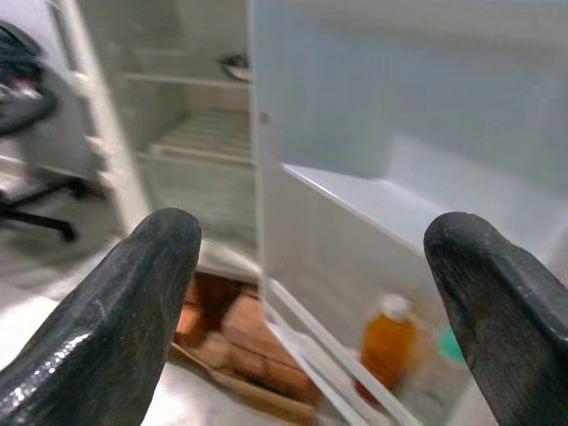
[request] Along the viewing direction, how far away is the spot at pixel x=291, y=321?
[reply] about 55.0 cm
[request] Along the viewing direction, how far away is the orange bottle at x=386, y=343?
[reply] about 42.5 cm
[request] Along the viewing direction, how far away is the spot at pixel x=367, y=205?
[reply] about 37.2 cm
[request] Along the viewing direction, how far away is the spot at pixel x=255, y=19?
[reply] about 36.5 cm
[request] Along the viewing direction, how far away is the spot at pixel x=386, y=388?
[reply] about 45.0 cm
